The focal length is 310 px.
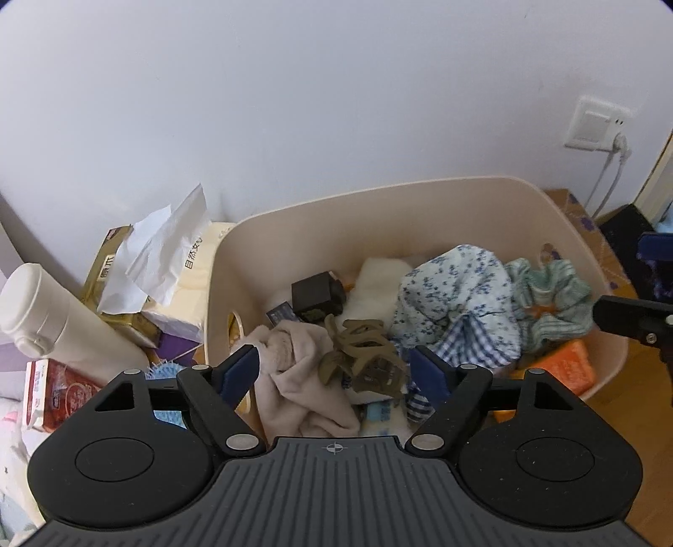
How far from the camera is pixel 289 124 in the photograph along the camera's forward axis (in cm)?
28.7

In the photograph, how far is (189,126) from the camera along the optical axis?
262 mm

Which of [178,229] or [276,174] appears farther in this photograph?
[276,174]

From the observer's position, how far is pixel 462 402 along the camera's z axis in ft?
0.250

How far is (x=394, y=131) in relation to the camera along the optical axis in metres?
0.314

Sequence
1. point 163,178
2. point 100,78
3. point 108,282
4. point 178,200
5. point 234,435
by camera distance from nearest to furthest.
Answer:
point 234,435
point 100,78
point 108,282
point 163,178
point 178,200

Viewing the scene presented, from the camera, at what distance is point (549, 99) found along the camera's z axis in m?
0.283

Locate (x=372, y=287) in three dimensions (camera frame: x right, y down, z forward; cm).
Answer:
(3.6, 1.1, 29.1)

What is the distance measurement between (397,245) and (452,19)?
239 mm

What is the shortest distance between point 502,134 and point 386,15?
0.216 metres

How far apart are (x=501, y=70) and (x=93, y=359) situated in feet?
1.638

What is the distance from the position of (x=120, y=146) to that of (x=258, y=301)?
0.225m

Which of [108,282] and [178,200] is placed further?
[178,200]

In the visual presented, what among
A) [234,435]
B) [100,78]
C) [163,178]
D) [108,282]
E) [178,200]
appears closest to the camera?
[234,435]

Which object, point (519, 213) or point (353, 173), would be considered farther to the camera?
point (353, 173)

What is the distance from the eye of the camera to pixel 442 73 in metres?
0.258

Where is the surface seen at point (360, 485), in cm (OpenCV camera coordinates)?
(0.5, 3.9, 4.9)

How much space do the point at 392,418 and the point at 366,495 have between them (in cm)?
18.1

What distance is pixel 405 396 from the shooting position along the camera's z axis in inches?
8.52

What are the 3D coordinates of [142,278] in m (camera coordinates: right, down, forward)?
(-0.167, 0.003, 0.238)

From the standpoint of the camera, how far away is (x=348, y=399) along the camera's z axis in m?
0.218

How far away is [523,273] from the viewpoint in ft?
0.699

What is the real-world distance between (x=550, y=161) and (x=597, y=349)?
0.320 meters
